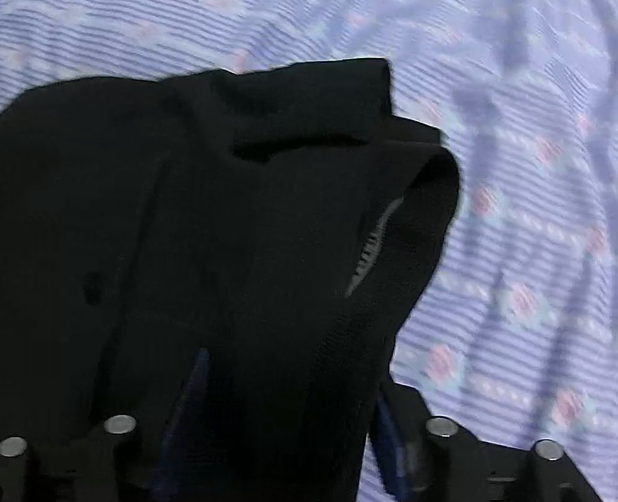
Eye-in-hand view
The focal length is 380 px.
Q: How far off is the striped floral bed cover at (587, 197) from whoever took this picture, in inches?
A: Roughly 8 in.
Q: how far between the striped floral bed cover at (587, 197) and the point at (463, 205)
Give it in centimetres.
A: Roughly 9 cm.
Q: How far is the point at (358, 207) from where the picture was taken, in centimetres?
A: Roughly 14 cm.
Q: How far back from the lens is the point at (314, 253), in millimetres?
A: Roughly 136 mm.
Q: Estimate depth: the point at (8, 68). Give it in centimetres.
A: Roughly 22 cm.
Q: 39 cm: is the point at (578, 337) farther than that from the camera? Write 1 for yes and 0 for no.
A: 0
